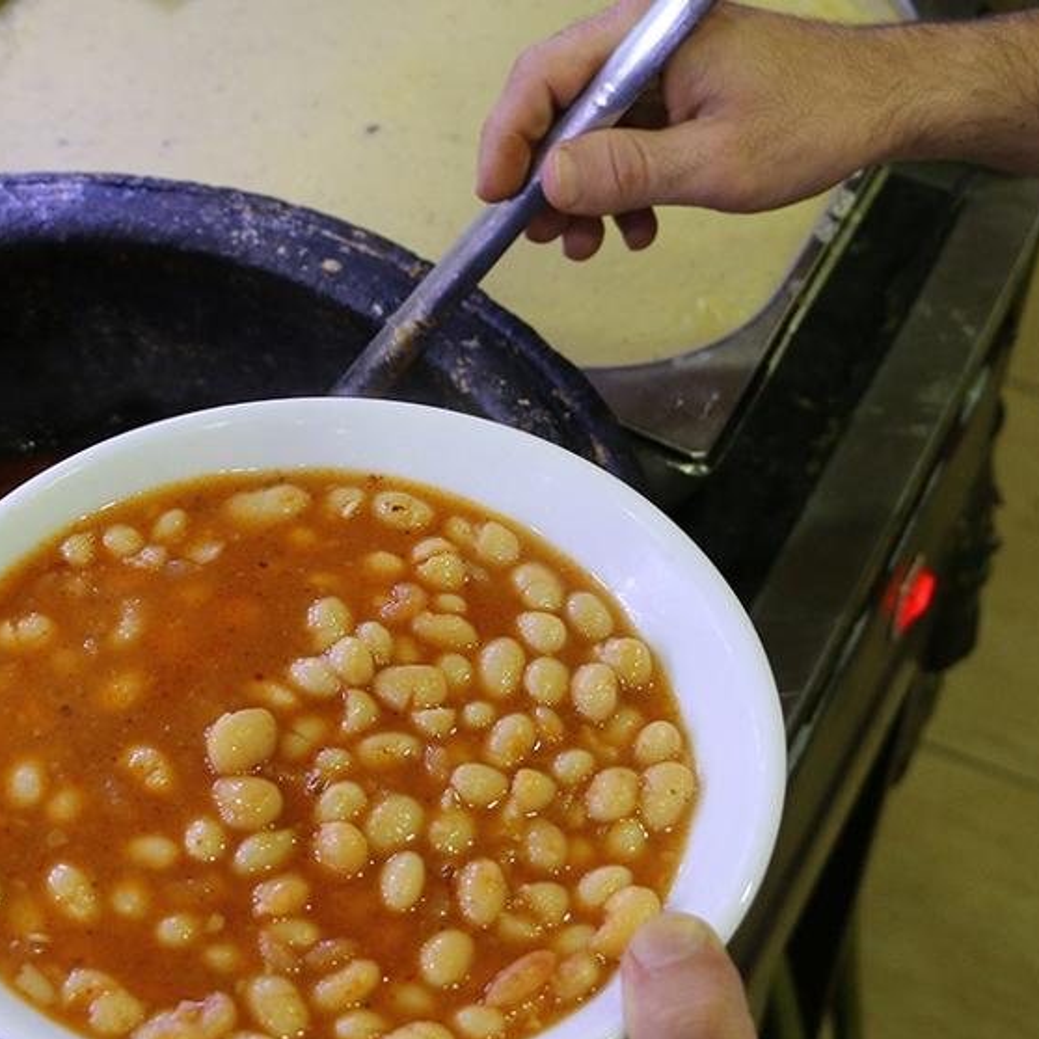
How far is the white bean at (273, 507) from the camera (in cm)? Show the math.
Edge pixels: (227, 516), (310, 494)
Actual span ≈ 2.1 cm
Apparent span = √((310 - 227)² + (516 - 494)²) = 86 px
Focal length ≈ 3670 px
Distance from the camera = focal length · actual span / apparent span = 3670 · 2.1 / 86 = 89.6 cm
